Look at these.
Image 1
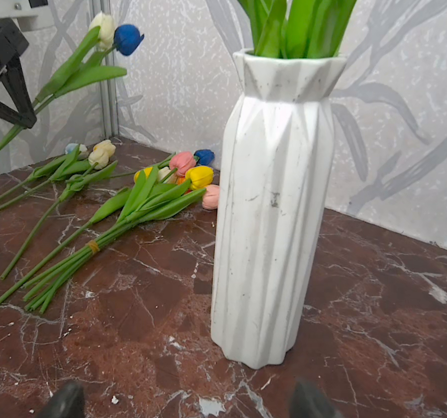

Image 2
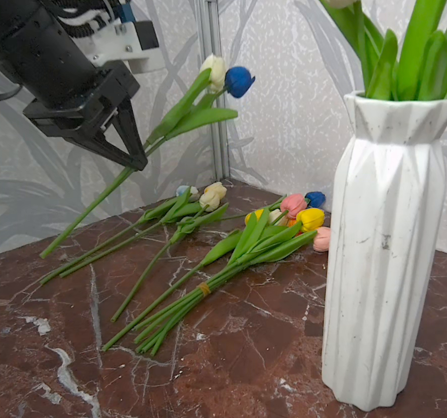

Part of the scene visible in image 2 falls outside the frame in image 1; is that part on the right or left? left
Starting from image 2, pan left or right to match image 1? right
